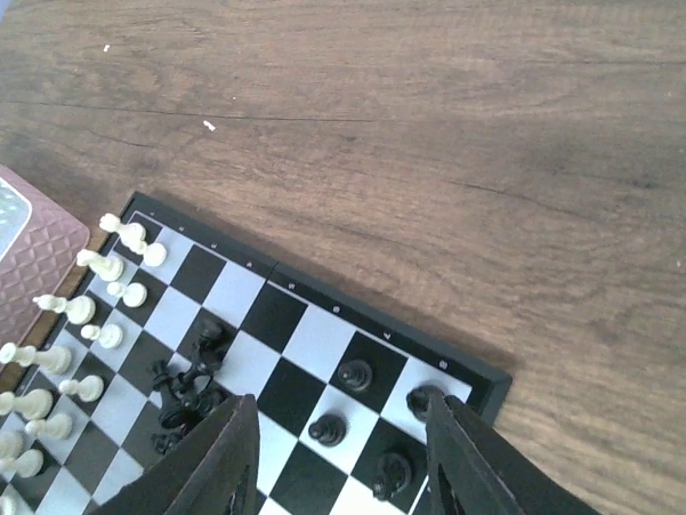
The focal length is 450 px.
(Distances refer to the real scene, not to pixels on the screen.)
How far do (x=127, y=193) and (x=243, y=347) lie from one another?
0.605 feet

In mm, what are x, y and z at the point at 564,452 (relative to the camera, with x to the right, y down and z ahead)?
(101, 89, 201)

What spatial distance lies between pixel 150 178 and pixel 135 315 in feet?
0.392

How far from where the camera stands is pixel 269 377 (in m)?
0.242

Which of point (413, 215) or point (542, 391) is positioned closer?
point (542, 391)

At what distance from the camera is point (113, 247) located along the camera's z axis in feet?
1.030

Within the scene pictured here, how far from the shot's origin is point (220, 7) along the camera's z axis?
1.287ft

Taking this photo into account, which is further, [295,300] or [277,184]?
[277,184]

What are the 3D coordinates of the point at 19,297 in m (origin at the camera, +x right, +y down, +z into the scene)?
(-0.239, 0.030, 0.321)

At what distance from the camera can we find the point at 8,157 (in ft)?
1.396

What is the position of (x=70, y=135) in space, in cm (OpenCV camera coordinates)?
(-25.2, -11.3, 40.4)

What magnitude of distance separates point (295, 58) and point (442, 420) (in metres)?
0.317

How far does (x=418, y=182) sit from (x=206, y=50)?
0.773ft

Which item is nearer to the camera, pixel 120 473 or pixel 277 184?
pixel 120 473

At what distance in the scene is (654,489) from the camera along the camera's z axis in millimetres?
187

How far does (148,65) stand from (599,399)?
1.397ft

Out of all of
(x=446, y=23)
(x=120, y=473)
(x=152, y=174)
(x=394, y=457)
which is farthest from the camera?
(x=152, y=174)

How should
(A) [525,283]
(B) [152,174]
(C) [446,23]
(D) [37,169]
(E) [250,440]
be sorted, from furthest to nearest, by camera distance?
1. (D) [37,169]
2. (B) [152,174]
3. (C) [446,23]
4. (A) [525,283]
5. (E) [250,440]

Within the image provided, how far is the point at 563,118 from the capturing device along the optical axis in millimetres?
254

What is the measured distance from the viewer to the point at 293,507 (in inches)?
8.48

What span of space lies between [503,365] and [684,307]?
8.4cm

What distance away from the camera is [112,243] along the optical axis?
316 millimetres

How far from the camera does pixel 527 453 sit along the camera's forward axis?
206 millimetres
